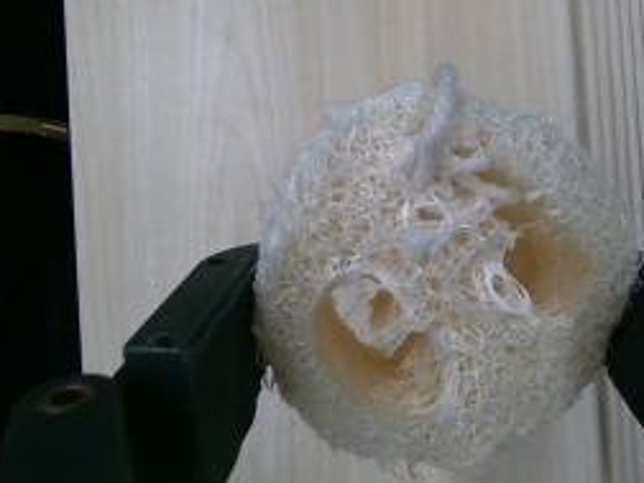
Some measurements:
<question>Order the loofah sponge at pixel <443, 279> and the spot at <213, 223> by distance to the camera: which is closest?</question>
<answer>loofah sponge at pixel <443, 279></answer>
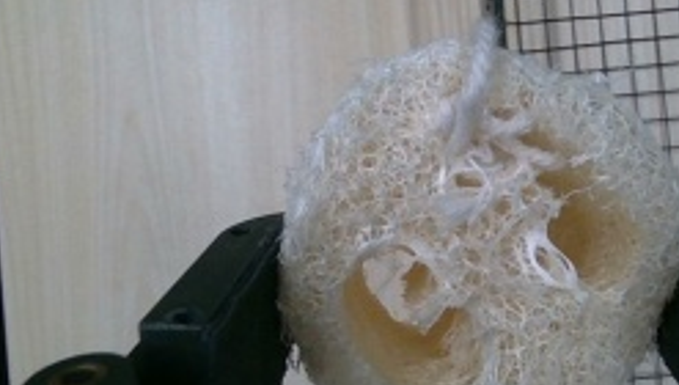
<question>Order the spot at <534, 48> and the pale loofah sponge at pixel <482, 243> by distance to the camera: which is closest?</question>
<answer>pale loofah sponge at pixel <482, 243></answer>
